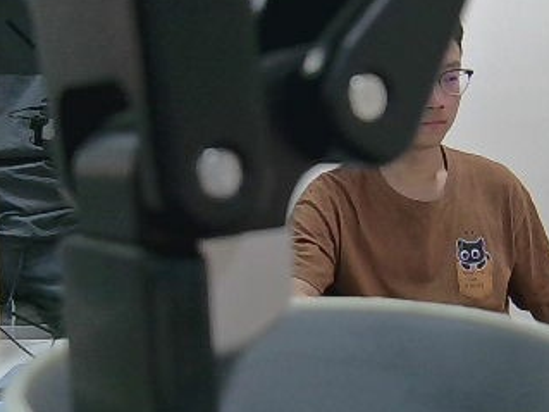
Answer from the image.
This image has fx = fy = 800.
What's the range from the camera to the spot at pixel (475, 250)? 151.3 cm
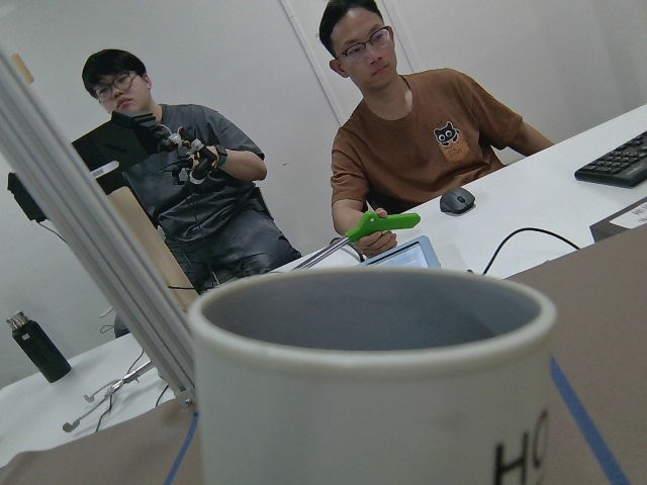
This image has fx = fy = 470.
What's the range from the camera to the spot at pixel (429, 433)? 8.2 cm
